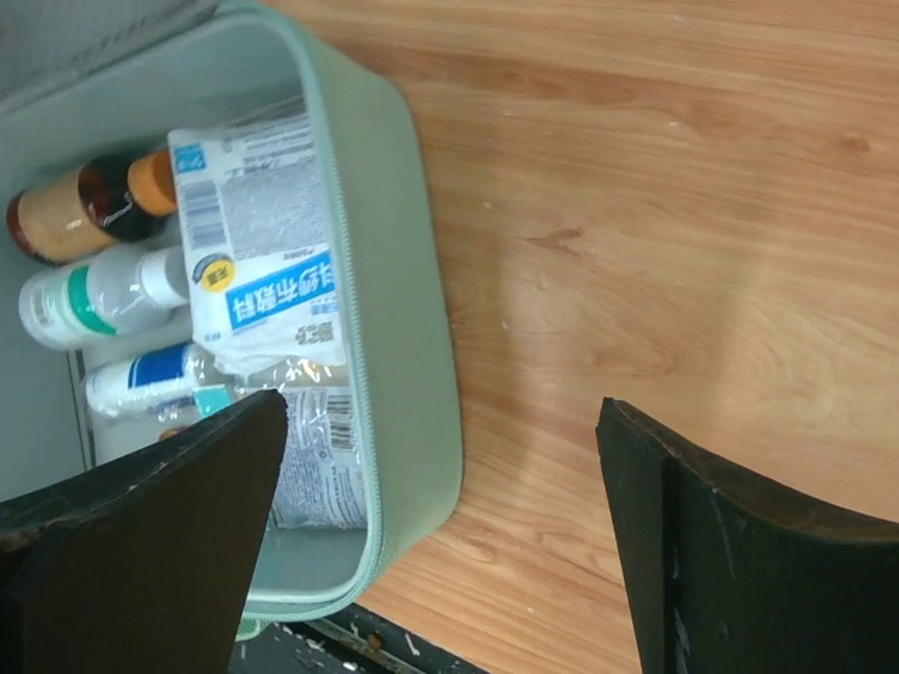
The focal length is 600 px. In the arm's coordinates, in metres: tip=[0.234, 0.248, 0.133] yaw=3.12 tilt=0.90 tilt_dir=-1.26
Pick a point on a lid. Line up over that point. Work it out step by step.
Lid: pixel (160, 266)
Where the gripper would land: (556, 363)
Gap right in the image ≈ -0.180 m
Gap up in the image ≈ 0.045 m
Image right, in the arm's axes = (cos(yaw), sin(yaw)) = (cos(3.12), sin(3.12)) = (-1.000, 0.022)
Image up, in the arm's axes = (-sin(yaw), cos(yaw)) = (-0.022, -1.000)
Move = gap right × image right + gap up × image up = -0.180 × (-1.000, 0.022) + 0.045 × (-0.022, -1.000) = (0.179, -0.049) m
Goal = tip + move = (0.234, 0.248) + (0.179, -0.049) = (0.413, 0.199) m
Length of the move = √(0.179² + (-0.049)²) = 0.186 m
Lined up before moving (within 0.02 m)? 0.186 ≥ 0.02, so no
